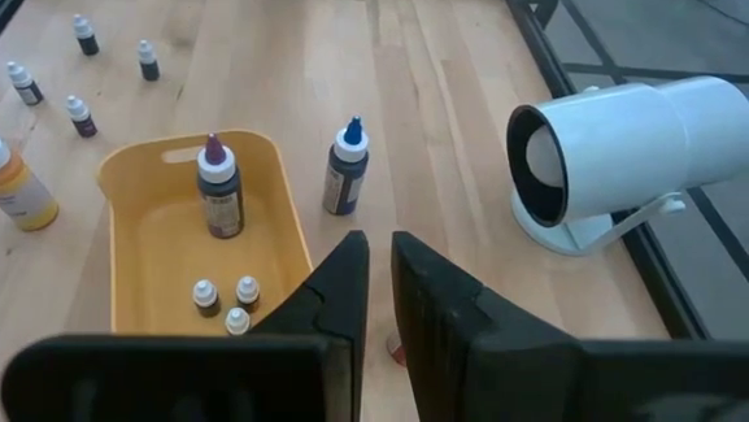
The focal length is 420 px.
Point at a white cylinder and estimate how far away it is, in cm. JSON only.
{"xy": [643, 142], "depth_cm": 31.4}
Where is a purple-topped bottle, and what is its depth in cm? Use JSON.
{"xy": [220, 175], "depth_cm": 31.9}
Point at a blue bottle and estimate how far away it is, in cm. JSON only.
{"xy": [349, 148], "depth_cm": 34.8}
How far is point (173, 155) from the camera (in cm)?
35.7
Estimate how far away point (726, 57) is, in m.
2.362
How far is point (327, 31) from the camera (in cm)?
59.8
